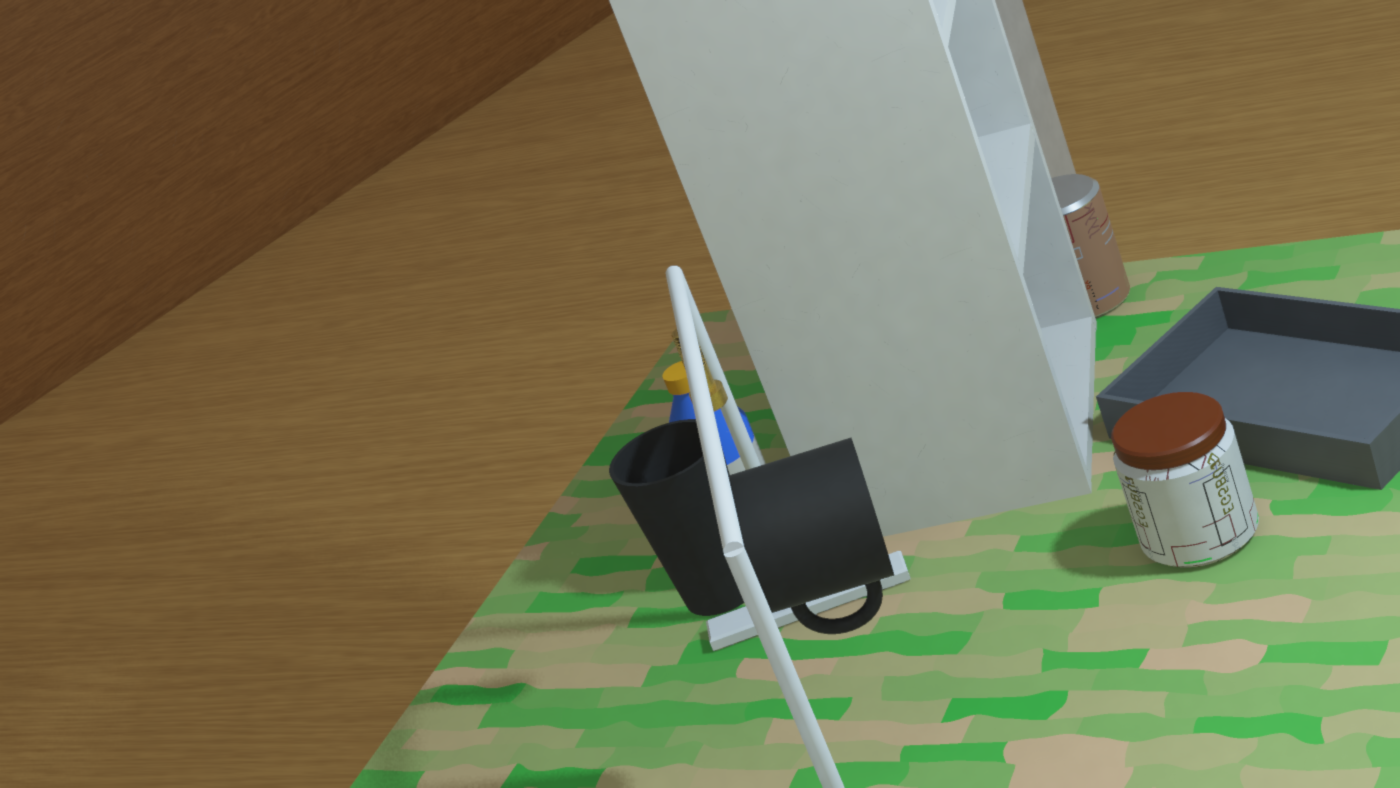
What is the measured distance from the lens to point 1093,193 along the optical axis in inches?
77.37

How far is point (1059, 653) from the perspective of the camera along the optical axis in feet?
5.30

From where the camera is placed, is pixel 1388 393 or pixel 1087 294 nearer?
pixel 1388 393

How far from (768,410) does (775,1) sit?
1.793 ft

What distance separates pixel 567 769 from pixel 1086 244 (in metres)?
0.64

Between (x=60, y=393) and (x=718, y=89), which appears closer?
(x=718, y=89)

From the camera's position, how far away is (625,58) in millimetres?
4987

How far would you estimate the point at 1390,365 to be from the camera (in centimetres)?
177.4

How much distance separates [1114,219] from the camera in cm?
352.7

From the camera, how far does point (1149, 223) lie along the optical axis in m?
3.48

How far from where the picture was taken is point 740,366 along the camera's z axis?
2.17 meters

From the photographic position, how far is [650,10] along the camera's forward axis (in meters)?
1.63

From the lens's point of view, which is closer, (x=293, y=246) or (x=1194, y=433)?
(x=1194, y=433)

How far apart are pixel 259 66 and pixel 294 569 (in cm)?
155.5

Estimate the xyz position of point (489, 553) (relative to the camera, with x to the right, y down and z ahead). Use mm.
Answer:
(-302, 229, 3324)

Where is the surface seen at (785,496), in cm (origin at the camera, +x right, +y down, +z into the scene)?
(5.1, 6.1, 137.4)

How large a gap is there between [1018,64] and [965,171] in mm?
1718
